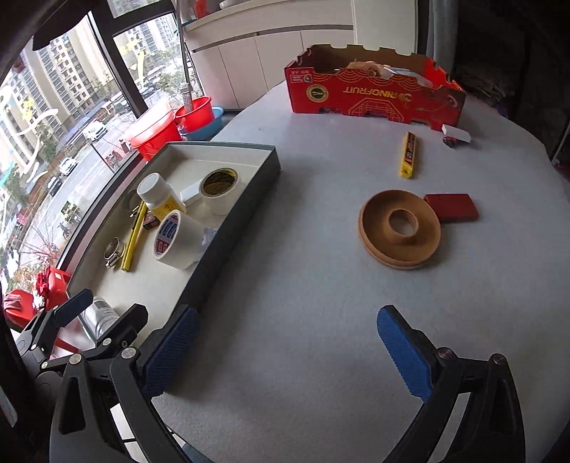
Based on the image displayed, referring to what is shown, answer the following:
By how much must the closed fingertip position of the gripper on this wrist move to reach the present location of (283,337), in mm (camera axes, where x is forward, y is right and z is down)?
(37, -4, 39)

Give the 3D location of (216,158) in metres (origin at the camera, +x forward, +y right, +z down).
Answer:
(0.284, -0.102, -0.121)

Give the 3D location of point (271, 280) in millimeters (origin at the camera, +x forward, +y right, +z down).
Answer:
(193, -14, 33)

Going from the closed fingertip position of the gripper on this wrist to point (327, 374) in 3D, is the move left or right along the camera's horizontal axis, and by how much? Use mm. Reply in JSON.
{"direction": "right", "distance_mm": 29}

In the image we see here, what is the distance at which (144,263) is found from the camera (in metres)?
0.22

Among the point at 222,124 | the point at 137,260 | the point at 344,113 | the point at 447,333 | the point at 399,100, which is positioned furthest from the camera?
the point at 222,124

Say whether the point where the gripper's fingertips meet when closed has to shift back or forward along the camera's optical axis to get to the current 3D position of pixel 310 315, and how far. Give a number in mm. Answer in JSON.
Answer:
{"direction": "forward", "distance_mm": 43}

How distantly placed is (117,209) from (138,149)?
1.11 meters

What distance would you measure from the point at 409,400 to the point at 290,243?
178 mm

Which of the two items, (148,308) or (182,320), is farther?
(148,308)

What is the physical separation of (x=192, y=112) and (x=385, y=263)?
147.2 centimetres

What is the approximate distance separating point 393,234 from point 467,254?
0.09 meters

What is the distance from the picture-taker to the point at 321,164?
0.843 ft

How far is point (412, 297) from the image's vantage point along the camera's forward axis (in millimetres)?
162

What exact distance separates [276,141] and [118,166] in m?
1.46

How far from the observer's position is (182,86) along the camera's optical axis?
1109mm

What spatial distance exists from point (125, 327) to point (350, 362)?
0.17 metres

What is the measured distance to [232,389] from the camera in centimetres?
14.9

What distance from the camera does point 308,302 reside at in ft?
0.58

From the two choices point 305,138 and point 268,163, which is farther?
point 305,138

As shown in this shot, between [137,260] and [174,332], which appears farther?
[137,260]

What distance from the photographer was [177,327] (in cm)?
8.5

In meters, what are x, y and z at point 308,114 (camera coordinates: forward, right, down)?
(0.327, 0.035, -0.219)

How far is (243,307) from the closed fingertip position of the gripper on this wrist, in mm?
70

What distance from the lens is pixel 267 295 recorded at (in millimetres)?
186

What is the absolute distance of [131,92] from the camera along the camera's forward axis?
2.928ft

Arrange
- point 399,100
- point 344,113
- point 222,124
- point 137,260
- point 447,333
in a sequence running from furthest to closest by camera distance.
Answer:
point 222,124, point 344,113, point 399,100, point 137,260, point 447,333
